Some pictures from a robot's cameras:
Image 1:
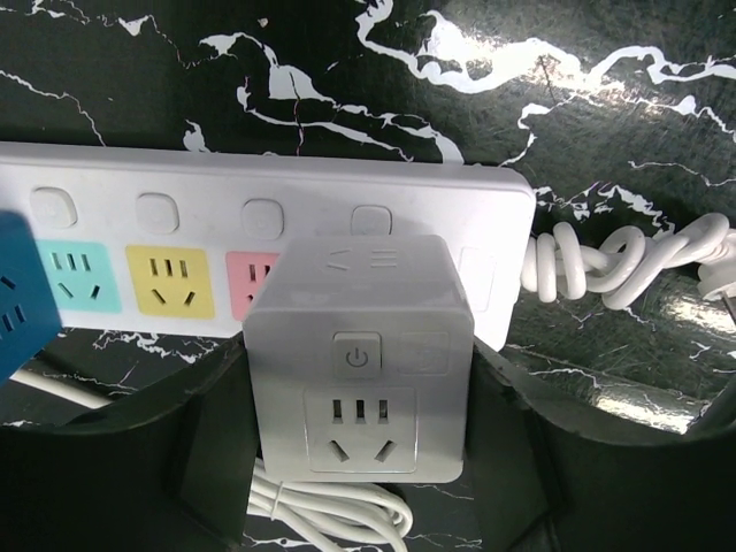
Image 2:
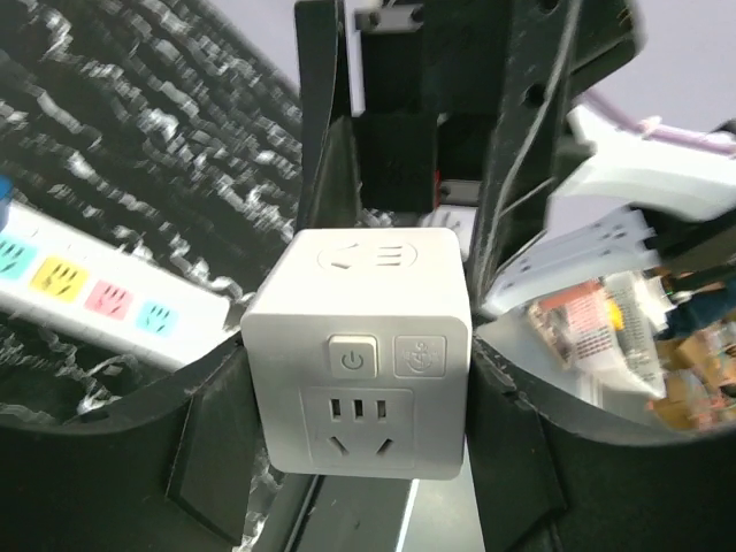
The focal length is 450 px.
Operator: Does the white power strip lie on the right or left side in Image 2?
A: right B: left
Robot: B
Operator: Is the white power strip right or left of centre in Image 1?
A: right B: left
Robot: B
